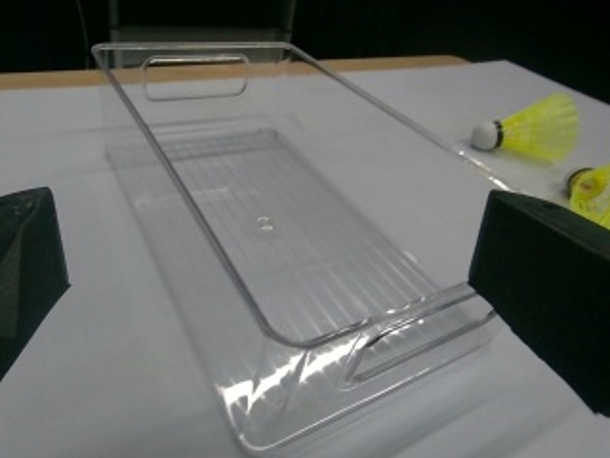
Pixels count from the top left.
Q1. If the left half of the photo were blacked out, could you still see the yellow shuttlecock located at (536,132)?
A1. yes

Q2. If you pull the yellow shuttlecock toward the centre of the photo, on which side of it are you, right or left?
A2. left

